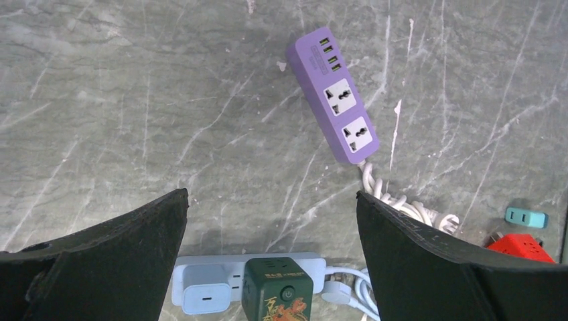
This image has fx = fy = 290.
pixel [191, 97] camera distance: 30.6 centimetres
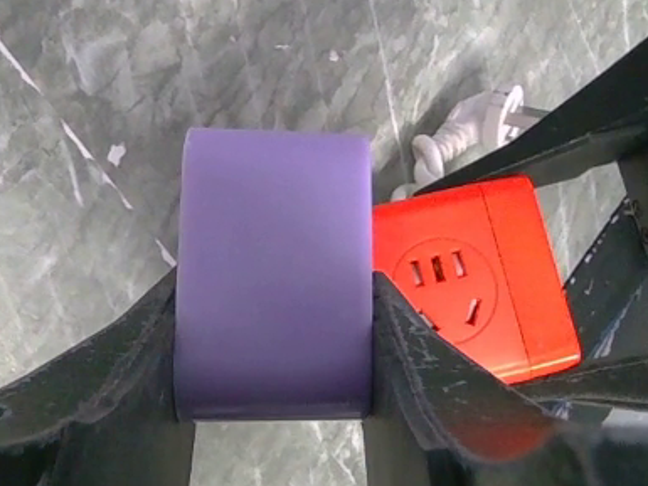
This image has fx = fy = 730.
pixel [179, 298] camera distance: 11.8 centimetres
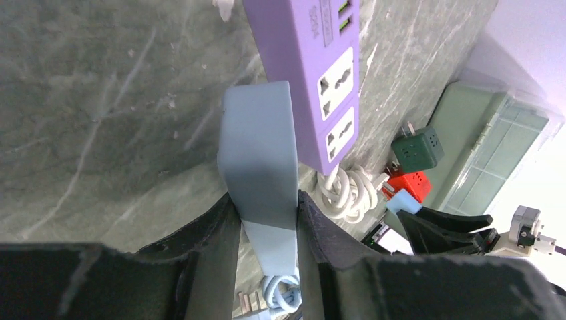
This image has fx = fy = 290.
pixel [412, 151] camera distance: 45.5 centimetres
